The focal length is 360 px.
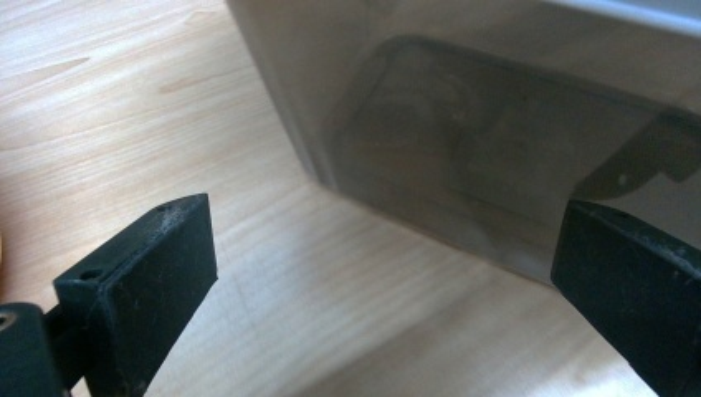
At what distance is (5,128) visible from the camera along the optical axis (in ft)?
0.659

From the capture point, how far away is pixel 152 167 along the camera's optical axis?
183mm

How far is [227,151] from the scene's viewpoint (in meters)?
0.186

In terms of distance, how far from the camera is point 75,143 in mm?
193

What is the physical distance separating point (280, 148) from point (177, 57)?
0.339ft

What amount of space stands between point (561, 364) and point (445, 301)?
0.046 metres

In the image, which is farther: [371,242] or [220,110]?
[220,110]

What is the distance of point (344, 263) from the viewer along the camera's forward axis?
0.154 m

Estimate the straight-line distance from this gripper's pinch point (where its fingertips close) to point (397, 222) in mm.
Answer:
51

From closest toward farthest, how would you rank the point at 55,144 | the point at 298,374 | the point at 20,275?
1. the point at 298,374
2. the point at 20,275
3. the point at 55,144

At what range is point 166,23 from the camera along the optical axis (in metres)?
0.242

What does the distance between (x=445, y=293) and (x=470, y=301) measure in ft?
0.033

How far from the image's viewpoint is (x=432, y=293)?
0.147 meters

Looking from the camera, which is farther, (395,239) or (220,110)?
(220,110)

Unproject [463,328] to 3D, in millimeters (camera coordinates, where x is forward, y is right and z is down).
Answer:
(140, 44, 51)

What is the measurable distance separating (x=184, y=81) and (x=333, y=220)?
13.1 cm

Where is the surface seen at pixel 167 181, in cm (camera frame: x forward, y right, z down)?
(17.9, -9.2, -0.9)

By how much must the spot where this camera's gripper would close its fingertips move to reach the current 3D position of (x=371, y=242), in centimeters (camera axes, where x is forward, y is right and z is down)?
(4.5, -0.1, 1.2)

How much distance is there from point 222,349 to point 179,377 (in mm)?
18

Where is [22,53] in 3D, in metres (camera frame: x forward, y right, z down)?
(0.232, -0.214, -0.094)

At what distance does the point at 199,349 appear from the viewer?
0.459ft

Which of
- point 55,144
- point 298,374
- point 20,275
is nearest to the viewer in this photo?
point 298,374

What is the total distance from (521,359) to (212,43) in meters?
0.241

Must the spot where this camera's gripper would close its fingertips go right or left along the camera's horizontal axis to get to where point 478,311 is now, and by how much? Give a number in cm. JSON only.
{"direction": "right", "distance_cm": 4.1}

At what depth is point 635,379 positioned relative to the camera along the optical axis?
129 millimetres

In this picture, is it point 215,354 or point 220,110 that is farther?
point 220,110

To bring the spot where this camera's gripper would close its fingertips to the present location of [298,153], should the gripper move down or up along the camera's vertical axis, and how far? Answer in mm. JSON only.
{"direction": "up", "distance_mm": 30}
